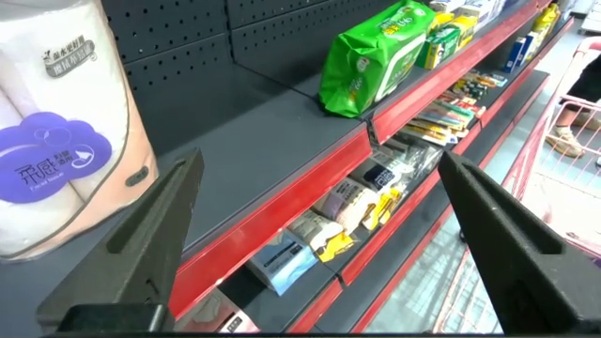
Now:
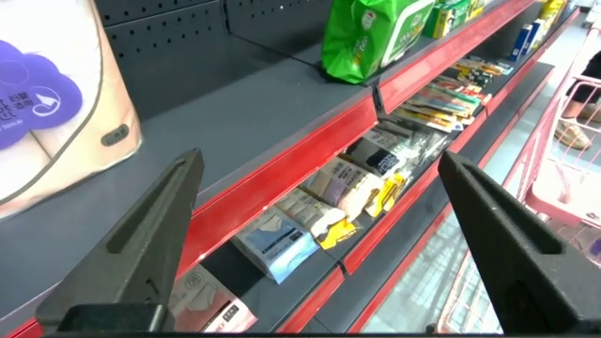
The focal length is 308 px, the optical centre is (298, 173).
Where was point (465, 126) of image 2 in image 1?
[459, 139]
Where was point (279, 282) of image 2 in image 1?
[280, 293]
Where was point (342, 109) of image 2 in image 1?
[339, 144]
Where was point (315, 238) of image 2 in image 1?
[314, 252]
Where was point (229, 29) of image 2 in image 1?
[234, 58]
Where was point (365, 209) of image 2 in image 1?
[362, 223]
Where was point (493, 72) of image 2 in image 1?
[487, 84]
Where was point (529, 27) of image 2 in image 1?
[522, 40]
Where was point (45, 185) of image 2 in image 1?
[78, 223]
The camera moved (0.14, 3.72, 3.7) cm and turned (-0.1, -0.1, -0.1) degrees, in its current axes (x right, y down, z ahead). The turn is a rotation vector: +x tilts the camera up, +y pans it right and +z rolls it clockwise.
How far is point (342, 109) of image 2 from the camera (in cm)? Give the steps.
Match in image 1: (339, 144)
Lens distortion: small
Corrected for the turn = (339, 144) rotated by (0.1, 0.1, 0.1) degrees = (340, 144)
Disparity in y = 144 - 109 = 35 px
Pixels from centre = 144 - 173 = -29 px
Depth = (focal length * move down - pixels from centre * move ahead) / disparity = (308 * 3.72 - (-29) * 3.7) / 35 = (1145.76 - (-107.3)) / 35 = 1253.06 / 35 = 35.8 cm
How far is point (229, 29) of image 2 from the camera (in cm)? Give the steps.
Match in image 1: (234, 58)
Lens distortion: small
Corrected for the turn = (234, 58) rotated by (0.1, 0.1, 0.1) degrees = (235, 57)
Disparity in y = 57 - 29 = 28 px
Pixels from centre = 57 - 173 = -116 px
Depth = (focal length * move down - pixels from centre * move ahead) / disparity = (308 * 3.72 - (-116) * 3.7) / 28 = (1145.76 - (-429.2)) / 28 = 1574.96 / 28 = 56.2 cm
